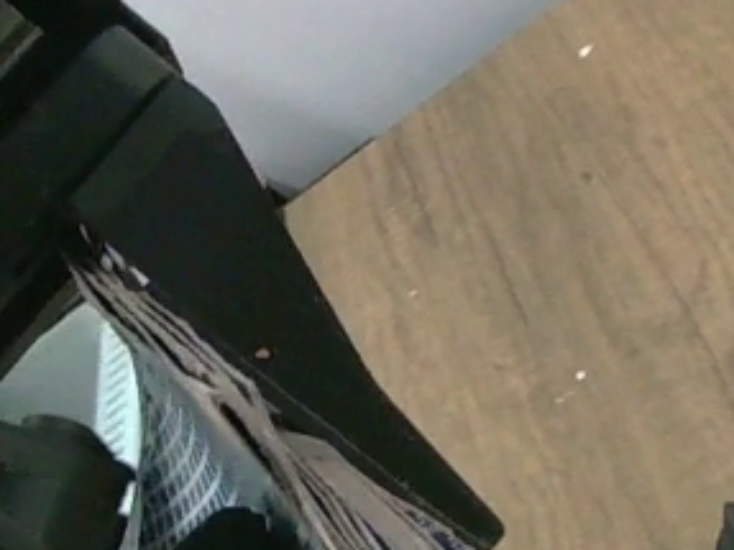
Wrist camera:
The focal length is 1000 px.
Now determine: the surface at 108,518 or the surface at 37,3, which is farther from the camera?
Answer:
surface at 108,518
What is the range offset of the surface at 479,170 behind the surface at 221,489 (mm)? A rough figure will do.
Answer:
412
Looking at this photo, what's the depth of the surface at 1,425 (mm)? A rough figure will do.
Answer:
391
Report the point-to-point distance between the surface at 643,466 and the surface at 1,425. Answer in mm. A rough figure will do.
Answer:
239
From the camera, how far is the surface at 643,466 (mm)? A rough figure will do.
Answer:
367
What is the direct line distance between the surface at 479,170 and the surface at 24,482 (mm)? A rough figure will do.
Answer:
260
